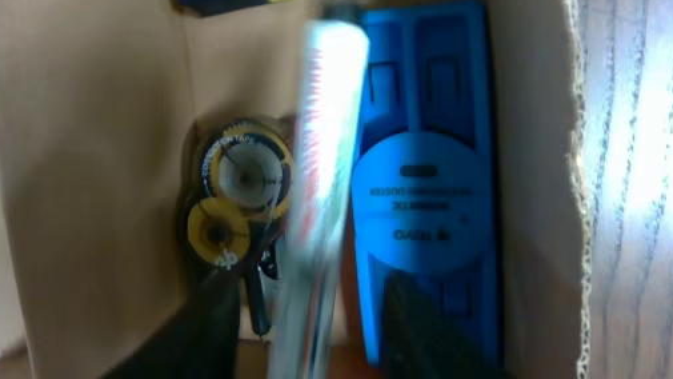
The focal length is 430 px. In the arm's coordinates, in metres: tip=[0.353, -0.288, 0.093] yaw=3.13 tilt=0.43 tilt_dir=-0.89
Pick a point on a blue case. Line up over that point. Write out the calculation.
Blue case: pixel (424, 187)
Where the gripper would land: (302, 292)
Gap right in the picture ~ 0.024 m
Gap up in the picture ~ 0.009 m
Picture right, in the arm's axes = (cos(yaw), sin(yaw)) = (cos(3.13), sin(3.13)) = (-1.000, 0.012)
Picture up, in the arm's axes = (-sin(yaw), cos(yaw)) = (-0.012, -1.000)
Move = gap right * picture right + gap up * picture up = 0.024 * (-1.000, 0.012) + 0.009 * (-0.012, -1.000) = (-0.024, -0.009) m
New position = tip + move = (0.353, -0.288) + (-0.024, -0.009) = (0.329, -0.297) m
Distance to move = sqrt((-0.024)**2 + (-0.009)**2) = 0.026 m
Lined up to begin with (within 0.02 m)? 0.026 >= 0.02, so no
